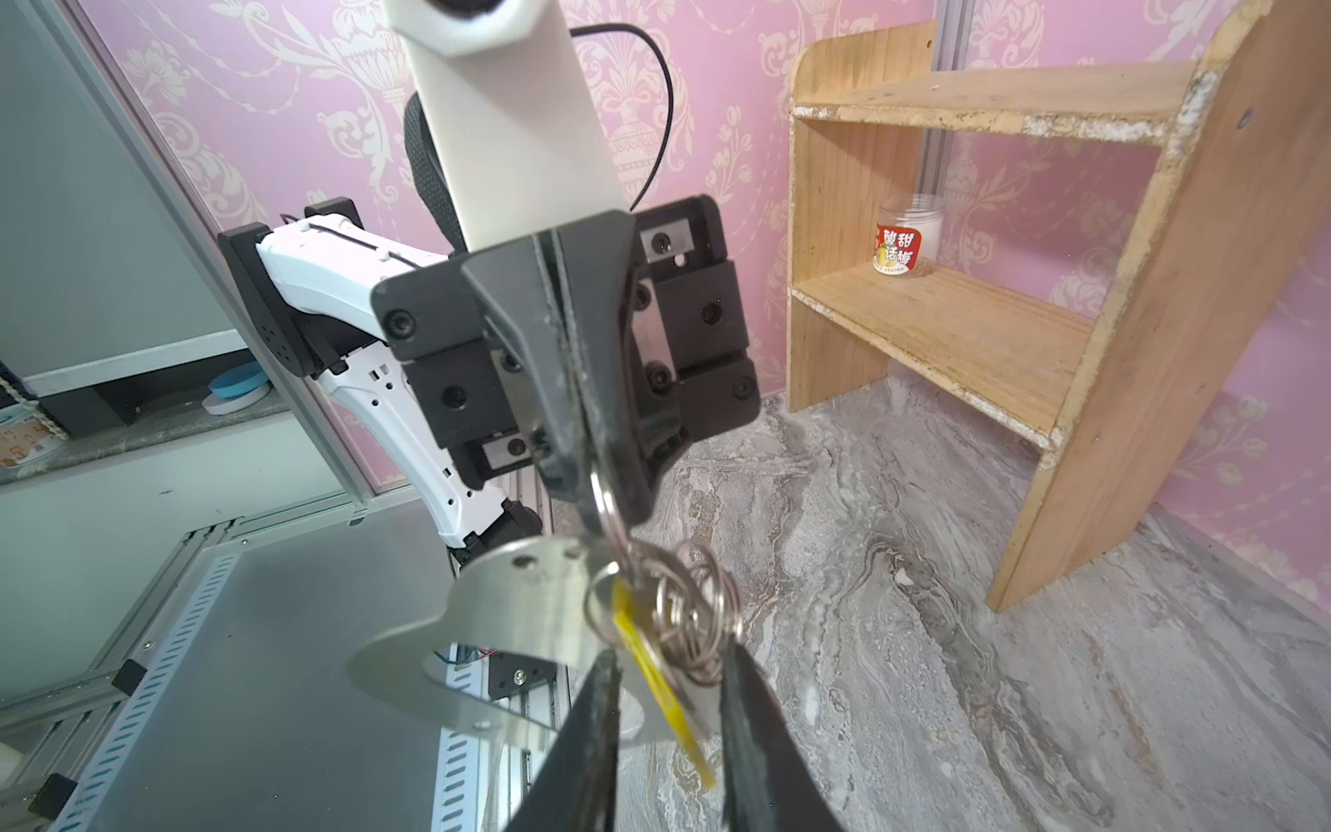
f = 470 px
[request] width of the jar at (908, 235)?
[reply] 83 millimeters
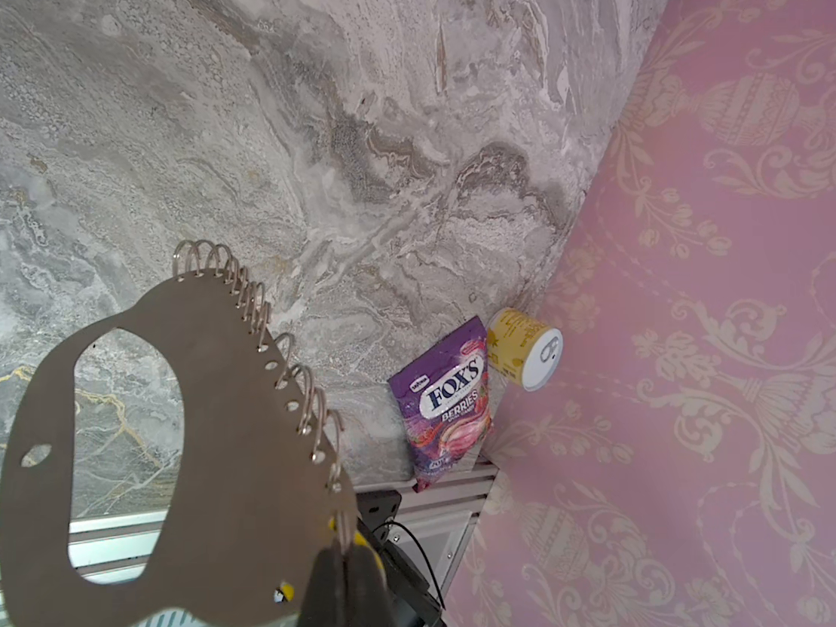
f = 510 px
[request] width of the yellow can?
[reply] 89 millimeters
